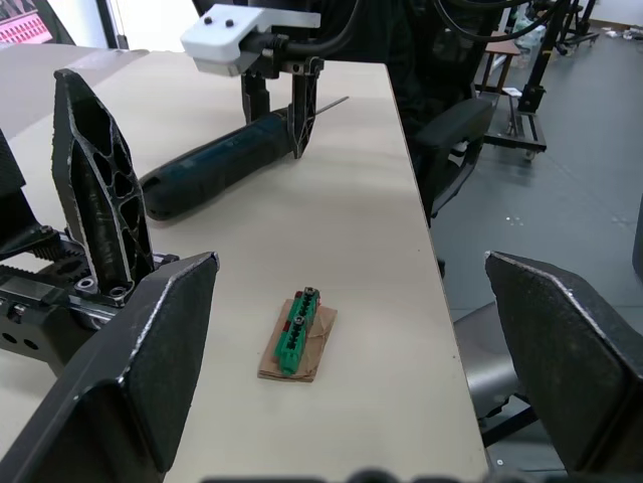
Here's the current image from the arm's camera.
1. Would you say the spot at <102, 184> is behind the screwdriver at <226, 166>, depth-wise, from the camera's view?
No
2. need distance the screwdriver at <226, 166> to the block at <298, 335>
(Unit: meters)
~0.175 m
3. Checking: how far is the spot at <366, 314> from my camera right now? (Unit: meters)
~0.232 m
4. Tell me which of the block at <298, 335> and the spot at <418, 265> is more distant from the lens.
The spot at <418, 265>
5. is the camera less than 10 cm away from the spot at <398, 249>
No
